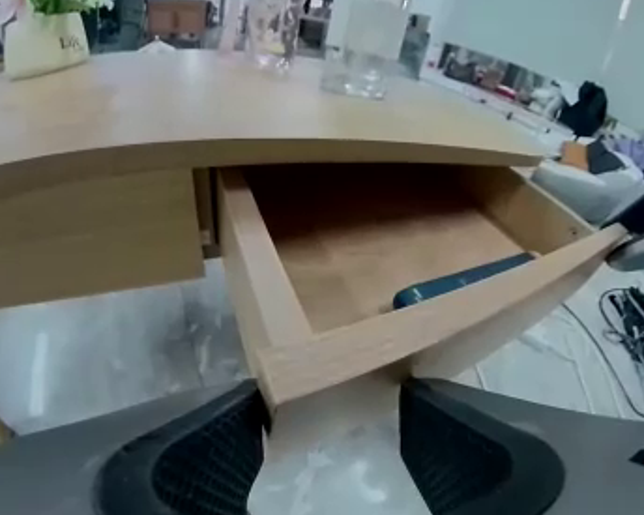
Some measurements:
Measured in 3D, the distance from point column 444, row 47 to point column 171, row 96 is 345.0 centimetres.
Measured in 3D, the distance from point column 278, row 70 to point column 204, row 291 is 46.6 centimetres.
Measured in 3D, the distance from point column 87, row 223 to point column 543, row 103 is 280.0 centimetres.
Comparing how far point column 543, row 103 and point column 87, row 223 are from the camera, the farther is point column 543, row 103.
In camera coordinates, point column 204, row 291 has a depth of 60.0 centimetres.
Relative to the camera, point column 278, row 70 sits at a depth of 33.1 centimetres.
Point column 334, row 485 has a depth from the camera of 37.5 centimetres.
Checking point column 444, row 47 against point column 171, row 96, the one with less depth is point column 171, row 96.
